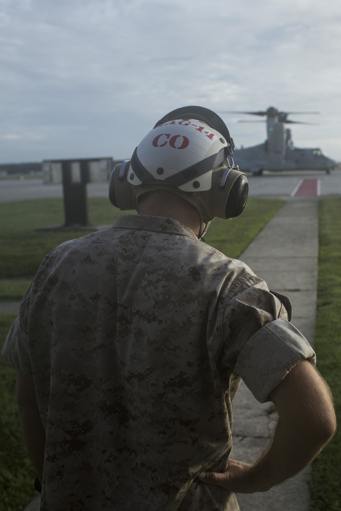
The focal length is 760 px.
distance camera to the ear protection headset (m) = 1.33
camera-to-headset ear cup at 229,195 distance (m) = 1.44
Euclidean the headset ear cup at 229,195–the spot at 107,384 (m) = 0.43
